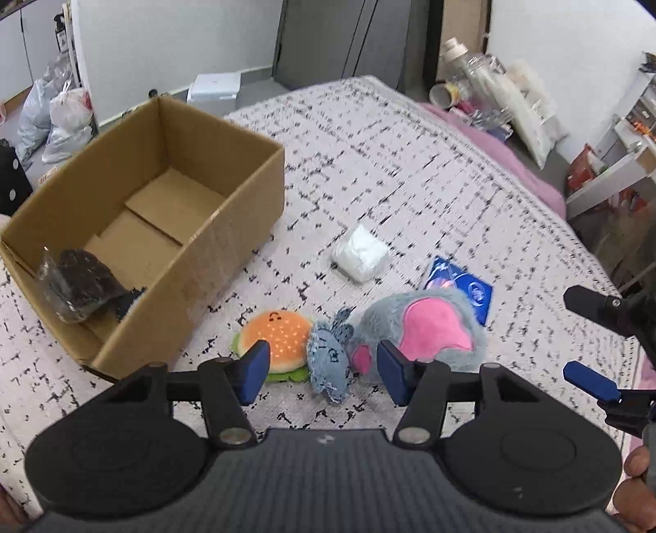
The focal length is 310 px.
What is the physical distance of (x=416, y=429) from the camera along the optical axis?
0.062 metres

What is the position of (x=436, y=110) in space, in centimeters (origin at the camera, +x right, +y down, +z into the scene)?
(21.8, -32.0, 50.6)

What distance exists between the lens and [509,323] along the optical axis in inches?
10.68

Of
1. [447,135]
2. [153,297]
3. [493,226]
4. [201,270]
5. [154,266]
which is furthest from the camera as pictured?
[447,135]

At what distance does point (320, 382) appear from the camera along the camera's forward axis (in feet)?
0.599

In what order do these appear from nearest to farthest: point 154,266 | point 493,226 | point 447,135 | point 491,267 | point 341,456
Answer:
point 341,456
point 154,266
point 491,267
point 493,226
point 447,135

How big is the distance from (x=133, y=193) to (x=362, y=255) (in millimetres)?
235

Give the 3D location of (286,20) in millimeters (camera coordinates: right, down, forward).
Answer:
(-178, -1183, 1049)

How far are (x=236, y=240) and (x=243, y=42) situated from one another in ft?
4.449

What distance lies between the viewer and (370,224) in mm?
309

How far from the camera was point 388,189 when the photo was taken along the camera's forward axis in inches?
13.29

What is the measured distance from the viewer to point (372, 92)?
1.474 feet

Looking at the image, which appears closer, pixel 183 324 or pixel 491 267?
pixel 183 324

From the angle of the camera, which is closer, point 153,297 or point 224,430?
point 224,430

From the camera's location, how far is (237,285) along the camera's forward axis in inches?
9.81

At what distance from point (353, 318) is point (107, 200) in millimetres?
253

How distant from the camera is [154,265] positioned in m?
0.237

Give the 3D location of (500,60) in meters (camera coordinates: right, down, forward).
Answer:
(0.528, -0.641, 0.632)

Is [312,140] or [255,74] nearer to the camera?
[312,140]

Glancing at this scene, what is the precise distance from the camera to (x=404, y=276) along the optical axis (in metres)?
0.283

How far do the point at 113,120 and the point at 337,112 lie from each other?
1.050 metres

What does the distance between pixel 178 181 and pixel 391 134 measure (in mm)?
289

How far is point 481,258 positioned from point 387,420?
0.209m
